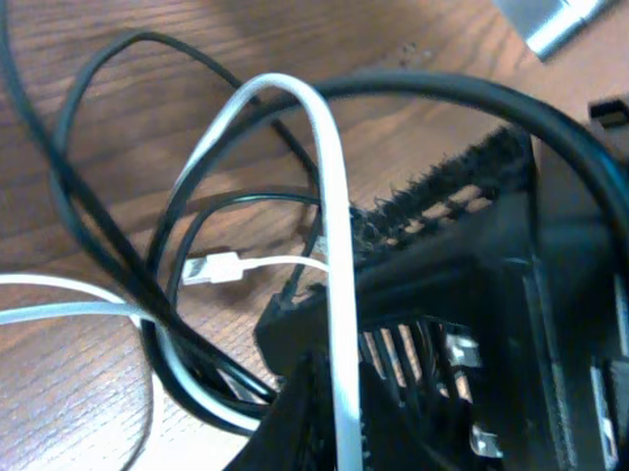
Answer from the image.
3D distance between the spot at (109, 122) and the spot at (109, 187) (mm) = 31
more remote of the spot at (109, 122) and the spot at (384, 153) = spot at (384, 153)
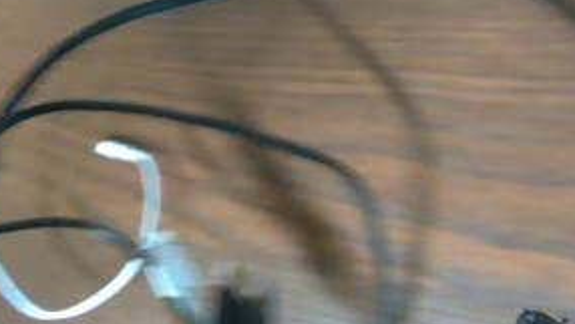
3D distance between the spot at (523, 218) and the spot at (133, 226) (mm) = 190
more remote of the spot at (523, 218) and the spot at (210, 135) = spot at (210, 135)
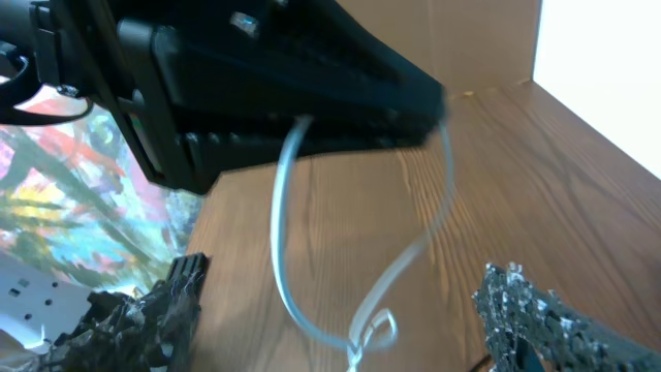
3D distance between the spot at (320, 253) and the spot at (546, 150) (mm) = 445
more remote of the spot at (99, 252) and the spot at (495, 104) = spot at (99, 252)
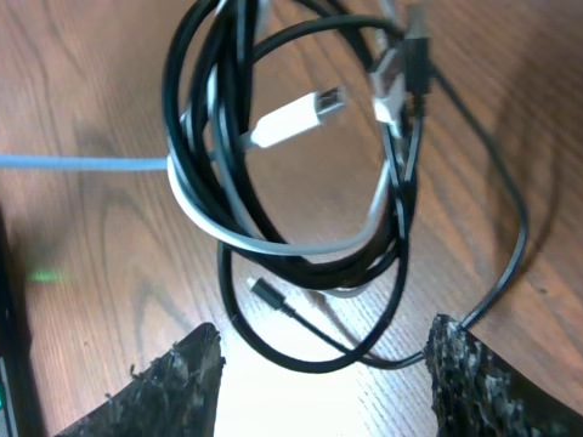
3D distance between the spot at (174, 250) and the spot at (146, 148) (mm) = 112
